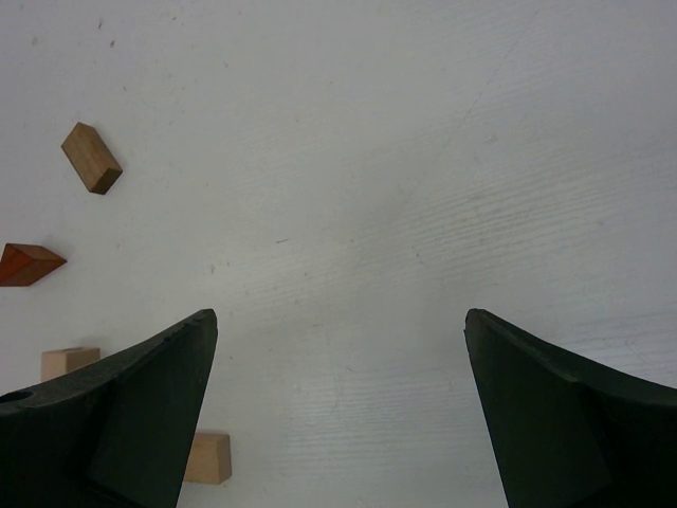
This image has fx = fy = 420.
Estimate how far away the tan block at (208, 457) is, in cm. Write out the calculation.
Real size ~ 3.2 cm
Edges: (207, 482), (209, 433)
Apparent size = sqrt((209 - 207)**2 + (482 - 433)**2) = 49 px
Depth = focal length * real size / apparent size = 420 * 3.2 / 49 = 27.4 cm
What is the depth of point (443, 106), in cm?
25.1
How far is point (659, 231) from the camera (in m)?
0.206
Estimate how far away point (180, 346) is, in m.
0.119
